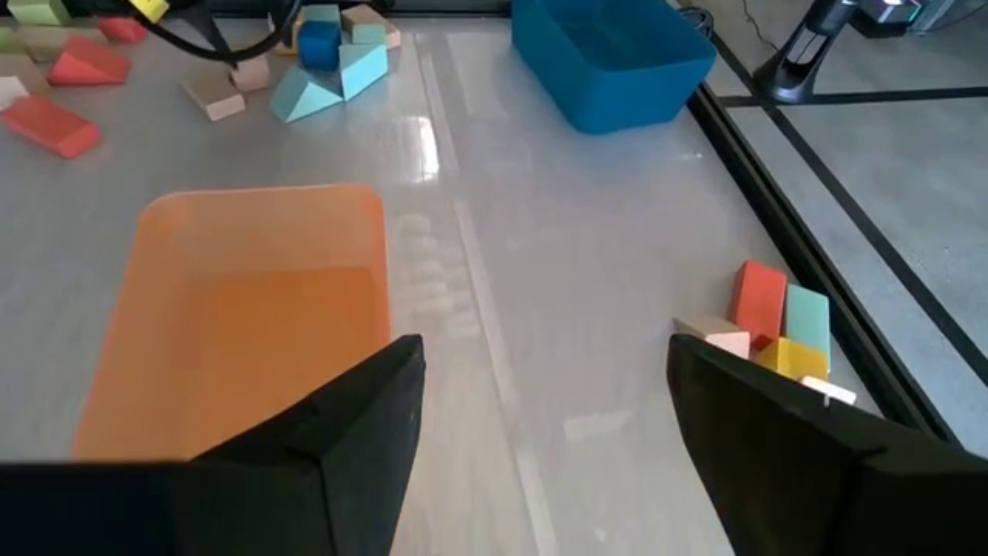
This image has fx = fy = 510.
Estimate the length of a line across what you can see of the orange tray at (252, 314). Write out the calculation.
True size ≈ 14.1 cm
Opposite edges: (110, 329), (387, 315)
Apparent size = √((387 − 110)² + (329 − 315)²) = 277 px
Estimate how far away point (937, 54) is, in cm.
244.6
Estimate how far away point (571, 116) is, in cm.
44.5
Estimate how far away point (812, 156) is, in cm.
184.7
